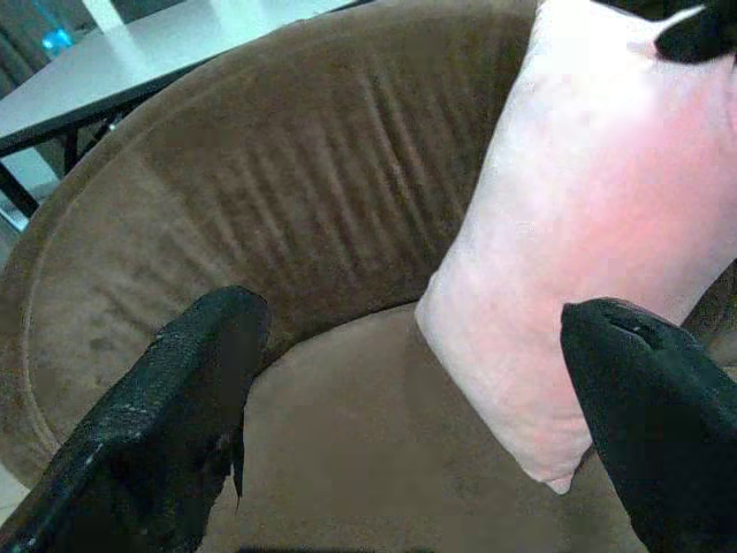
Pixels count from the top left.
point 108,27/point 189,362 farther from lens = point 108,27
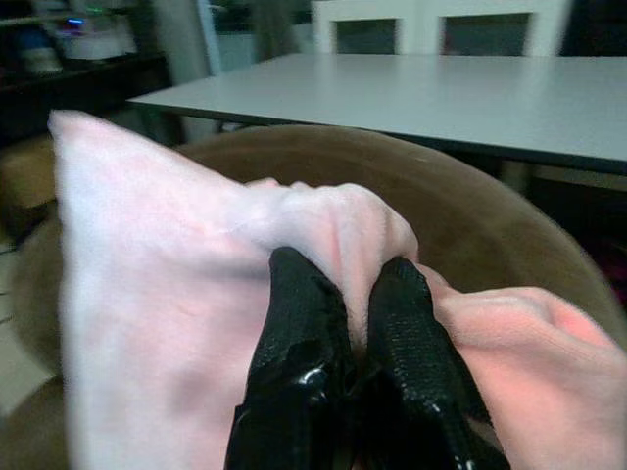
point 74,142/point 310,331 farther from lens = point 74,142
